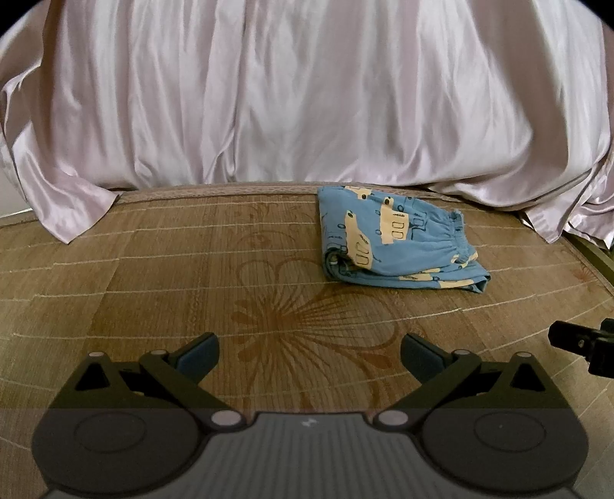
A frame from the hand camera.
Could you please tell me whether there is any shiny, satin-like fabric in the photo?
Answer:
Yes, there is.
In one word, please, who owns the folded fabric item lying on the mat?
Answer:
Unknown
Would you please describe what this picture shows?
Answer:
A folded blue cloth item with yellow animal prints lies on a brown woven mat with a flower design, with pale pink satiny fabric draped behind it and black gripper parts in the foreground.
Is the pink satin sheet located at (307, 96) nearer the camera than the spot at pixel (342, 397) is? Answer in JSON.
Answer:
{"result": false}
